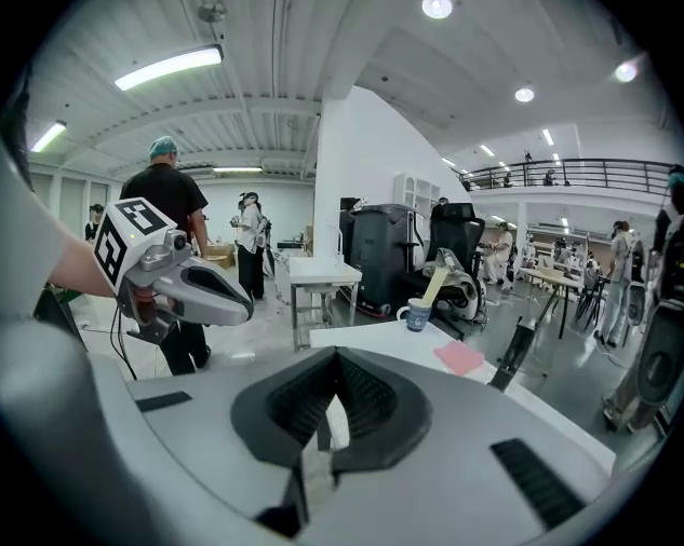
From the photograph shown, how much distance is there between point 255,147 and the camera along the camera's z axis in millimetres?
2765

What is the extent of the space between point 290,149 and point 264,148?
586 millimetres

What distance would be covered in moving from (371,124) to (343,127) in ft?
4.399

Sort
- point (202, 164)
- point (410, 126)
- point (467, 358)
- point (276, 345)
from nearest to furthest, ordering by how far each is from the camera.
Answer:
point (467, 358) → point (276, 345) → point (410, 126) → point (202, 164)

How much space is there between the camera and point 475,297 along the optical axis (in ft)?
3.215

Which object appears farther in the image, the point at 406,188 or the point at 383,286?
the point at 406,188

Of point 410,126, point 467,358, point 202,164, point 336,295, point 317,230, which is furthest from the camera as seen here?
point 202,164

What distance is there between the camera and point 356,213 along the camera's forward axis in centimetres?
161.9

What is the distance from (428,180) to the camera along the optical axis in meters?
2.892

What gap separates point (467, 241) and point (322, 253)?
4.680 ft

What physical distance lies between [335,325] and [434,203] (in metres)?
3.039

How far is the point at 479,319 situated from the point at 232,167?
5.306 meters

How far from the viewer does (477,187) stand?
4924mm

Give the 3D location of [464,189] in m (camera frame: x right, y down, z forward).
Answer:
(3.110, -2.114, 3.317)

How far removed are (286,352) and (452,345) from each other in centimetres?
135.9

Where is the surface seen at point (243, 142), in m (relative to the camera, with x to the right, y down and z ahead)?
(-2.079, -2.751, 2.578)

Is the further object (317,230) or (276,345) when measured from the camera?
(317,230)

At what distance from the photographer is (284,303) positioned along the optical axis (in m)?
2.078

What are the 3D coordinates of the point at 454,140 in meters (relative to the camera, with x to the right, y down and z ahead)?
(4.082, -4.762, 4.219)

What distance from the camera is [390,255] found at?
1.444m

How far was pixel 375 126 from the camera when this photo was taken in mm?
2296

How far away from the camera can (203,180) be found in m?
3.545

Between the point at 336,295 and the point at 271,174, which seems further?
the point at 271,174
